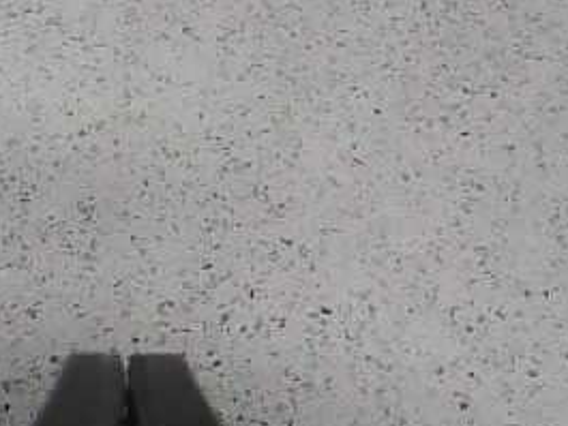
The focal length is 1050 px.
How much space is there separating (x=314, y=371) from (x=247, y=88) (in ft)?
0.319

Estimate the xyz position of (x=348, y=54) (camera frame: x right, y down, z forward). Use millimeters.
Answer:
(21, -53, 361)

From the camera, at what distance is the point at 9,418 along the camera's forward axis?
0.281 metres

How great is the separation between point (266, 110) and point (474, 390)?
0.107 metres

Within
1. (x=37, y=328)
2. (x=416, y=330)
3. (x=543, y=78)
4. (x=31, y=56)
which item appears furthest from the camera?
(x=543, y=78)

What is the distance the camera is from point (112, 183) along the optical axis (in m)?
0.321

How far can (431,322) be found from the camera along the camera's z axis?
0.319 metres

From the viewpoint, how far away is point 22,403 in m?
0.283

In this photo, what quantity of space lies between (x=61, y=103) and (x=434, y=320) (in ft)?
0.433

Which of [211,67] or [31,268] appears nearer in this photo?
[31,268]

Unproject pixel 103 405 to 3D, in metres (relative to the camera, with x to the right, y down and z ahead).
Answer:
(-0.017, 0.018, 0.099)

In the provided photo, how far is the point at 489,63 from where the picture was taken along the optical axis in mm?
371

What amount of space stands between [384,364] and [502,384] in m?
0.033

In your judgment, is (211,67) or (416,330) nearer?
(416,330)

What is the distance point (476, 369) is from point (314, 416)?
5.0 cm

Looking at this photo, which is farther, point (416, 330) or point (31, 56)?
point (31, 56)

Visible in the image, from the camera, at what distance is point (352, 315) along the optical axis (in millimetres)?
315

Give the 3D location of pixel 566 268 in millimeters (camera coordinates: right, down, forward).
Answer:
(84, 16, 337)

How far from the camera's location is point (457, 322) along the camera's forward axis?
12.64 inches

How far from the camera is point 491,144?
35.5 centimetres

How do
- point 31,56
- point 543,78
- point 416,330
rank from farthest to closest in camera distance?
point 543,78 > point 31,56 > point 416,330

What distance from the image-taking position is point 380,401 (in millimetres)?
304
